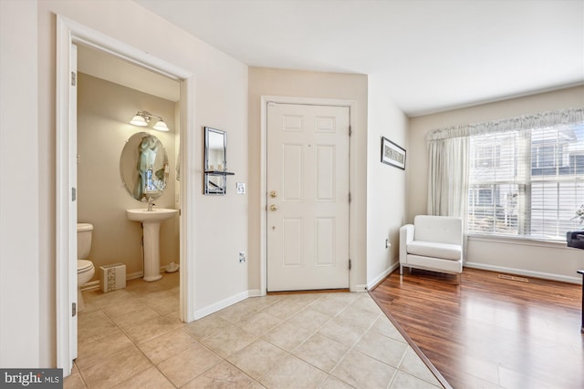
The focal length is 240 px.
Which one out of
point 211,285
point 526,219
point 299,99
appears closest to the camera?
point 211,285

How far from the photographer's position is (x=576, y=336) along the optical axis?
1.94 m

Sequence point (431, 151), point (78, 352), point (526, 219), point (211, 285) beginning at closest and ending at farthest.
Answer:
point (78, 352)
point (211, 285)
point (526, 219)
point (431, 151)

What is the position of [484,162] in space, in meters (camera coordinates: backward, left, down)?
(-3.76, -3.00, -0.50)

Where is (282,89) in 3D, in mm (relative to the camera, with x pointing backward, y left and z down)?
(-2725, 109, -1188)

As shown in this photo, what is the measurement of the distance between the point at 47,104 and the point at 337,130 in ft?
8.00

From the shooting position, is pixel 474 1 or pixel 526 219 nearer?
pixel 474 1

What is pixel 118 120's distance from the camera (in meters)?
3.12

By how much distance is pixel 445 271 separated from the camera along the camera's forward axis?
320cm

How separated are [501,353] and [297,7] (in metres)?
2.94

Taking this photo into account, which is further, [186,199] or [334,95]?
[334,95]

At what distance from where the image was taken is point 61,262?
145 cm

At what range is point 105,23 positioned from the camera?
165 centimetres

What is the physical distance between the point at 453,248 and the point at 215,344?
3.08 metres

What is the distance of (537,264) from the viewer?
336 cm

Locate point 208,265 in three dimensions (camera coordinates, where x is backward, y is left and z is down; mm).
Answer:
(-2285, 793, 676)

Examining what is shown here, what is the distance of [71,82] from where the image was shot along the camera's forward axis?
1.53 metres

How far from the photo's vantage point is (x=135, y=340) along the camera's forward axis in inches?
72.5

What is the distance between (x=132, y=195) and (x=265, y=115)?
2.14 meters

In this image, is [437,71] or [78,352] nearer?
[78,352]

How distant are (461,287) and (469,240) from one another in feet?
3.88

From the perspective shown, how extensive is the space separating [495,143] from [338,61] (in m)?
2.89

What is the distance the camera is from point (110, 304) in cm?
244
